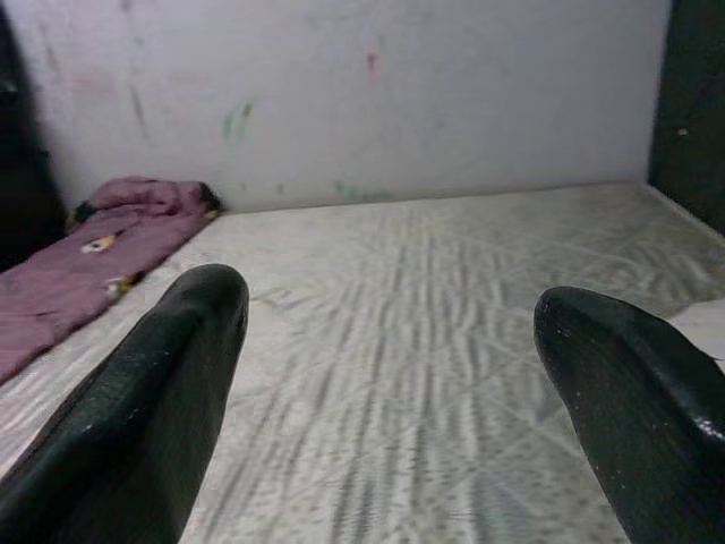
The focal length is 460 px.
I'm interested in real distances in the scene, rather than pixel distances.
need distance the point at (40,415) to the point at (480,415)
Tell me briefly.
~659 millimetres

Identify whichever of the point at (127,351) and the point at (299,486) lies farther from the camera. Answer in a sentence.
That would be the point at (299,486).

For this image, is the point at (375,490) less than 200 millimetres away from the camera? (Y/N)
N

